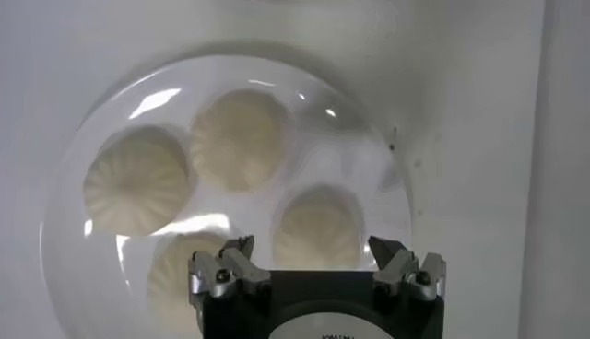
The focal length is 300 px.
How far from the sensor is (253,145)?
275 mm

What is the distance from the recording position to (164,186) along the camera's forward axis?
0.253 meters

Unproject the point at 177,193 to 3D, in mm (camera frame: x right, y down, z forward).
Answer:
(-105, 20, 261)

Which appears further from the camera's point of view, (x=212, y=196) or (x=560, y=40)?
(x=560, y=40)

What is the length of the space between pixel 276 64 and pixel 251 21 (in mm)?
57

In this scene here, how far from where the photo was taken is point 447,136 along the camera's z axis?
29.9cm

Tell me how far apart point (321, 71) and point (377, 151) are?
0.093m

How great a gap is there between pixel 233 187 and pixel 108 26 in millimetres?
185

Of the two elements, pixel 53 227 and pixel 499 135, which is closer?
pixel 53 227

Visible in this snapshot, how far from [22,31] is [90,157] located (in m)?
0.131

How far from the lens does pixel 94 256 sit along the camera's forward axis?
261 millimetres

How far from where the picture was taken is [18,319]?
0.887ft

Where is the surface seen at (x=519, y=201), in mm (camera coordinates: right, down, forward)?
(226, 31, 306)

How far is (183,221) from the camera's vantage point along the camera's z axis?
0.902 feet

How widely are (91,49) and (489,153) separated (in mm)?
393

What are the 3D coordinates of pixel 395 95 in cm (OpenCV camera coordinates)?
(9.4, -7.4, 29.4)

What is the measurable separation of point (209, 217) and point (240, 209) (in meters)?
0.029

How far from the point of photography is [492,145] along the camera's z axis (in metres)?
0.303

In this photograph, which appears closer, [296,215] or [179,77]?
[179,77]

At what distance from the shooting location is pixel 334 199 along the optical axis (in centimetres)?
28.5

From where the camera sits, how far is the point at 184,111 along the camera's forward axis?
26.5 centimetres
